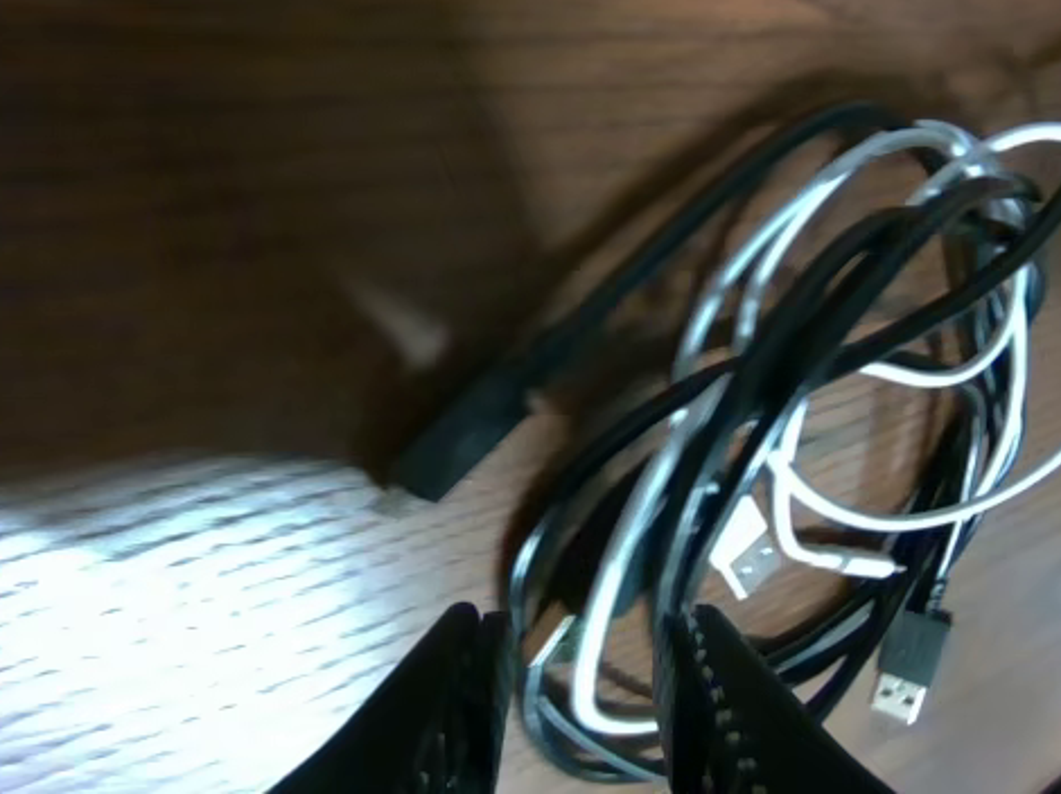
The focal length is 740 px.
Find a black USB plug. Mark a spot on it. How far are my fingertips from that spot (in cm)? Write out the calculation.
Where the fingertips would meet: pixel (578, 648), depth ≈ 9.5 cm
Black USB plug: pixel (913, 643), depth ≈ 19.4 cm
Forward = object depth - fingertip depth = 19.4 - 9.5 = 9.9 cm
Right of the fingertips ≈ 8.8 cm
Down from the fingertips ≈ 3.4 cm
Straight-line distance = √(forward² + right² + down²) = √(9.9² + 8.8² + 3.4²) = 13.7 cm
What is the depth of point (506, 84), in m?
0.098
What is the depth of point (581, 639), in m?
0.128
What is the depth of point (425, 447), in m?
0.109
